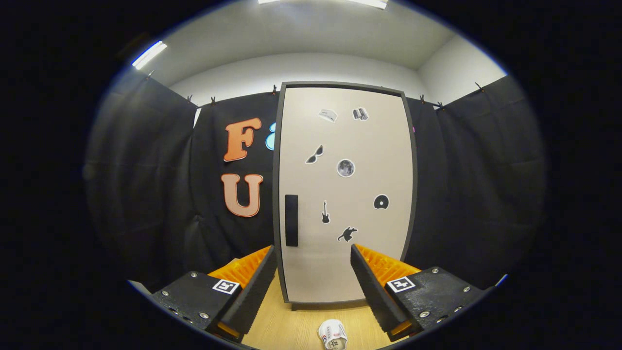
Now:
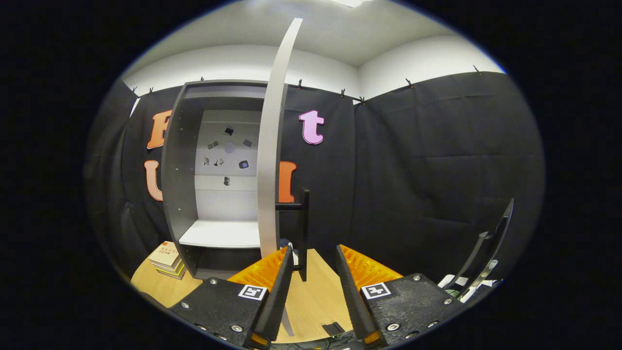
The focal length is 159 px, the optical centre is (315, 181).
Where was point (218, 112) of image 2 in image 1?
hidden
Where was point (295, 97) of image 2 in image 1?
hidden
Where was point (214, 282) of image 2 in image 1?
on the gripper
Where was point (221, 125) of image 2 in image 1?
hidden
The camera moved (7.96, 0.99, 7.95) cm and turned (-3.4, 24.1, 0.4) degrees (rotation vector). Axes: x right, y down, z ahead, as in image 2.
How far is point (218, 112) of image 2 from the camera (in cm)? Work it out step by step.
Same point in image 1: hidden, so can't triangulate
Depth by eye ≈ 60.3 cm
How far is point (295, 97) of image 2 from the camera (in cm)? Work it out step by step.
Same point in image 1: hidden, so can't triangulate
Depth by eye ≈ 93.4 cm
